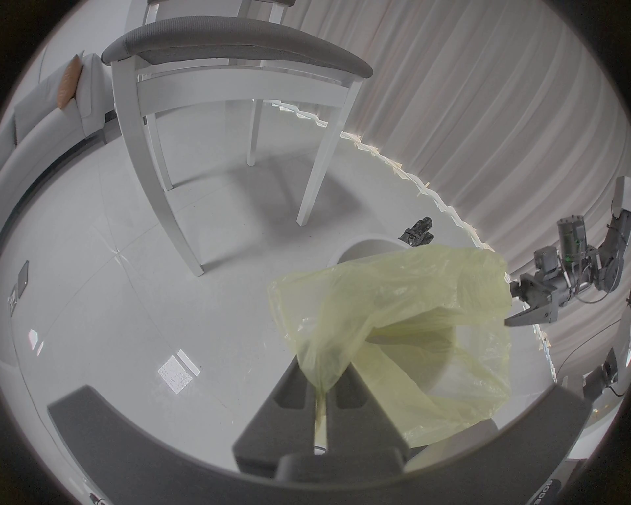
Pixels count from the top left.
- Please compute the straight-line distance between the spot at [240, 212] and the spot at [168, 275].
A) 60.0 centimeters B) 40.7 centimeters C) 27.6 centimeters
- C
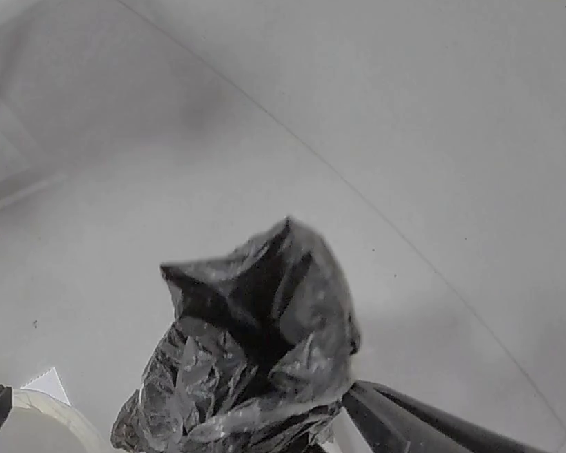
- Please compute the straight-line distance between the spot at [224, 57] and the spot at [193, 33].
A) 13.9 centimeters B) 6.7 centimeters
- B
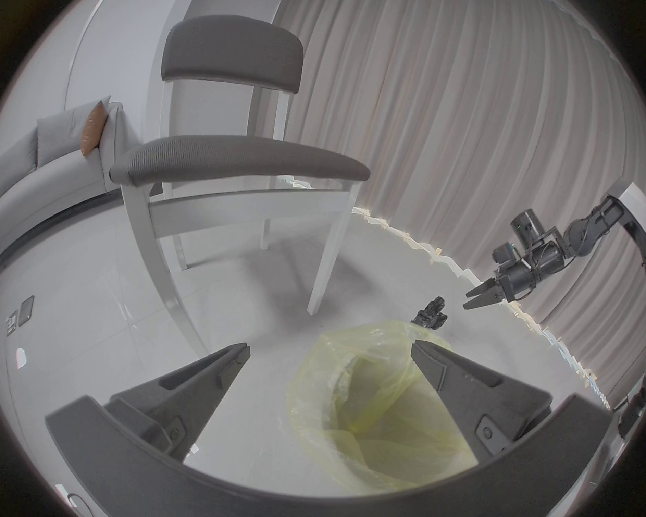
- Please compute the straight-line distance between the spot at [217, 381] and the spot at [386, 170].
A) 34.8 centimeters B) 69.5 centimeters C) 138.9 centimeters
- C
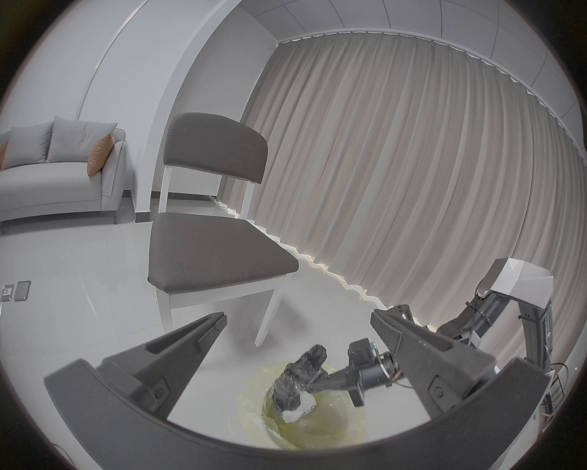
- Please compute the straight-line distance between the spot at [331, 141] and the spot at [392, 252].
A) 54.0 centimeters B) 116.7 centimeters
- B
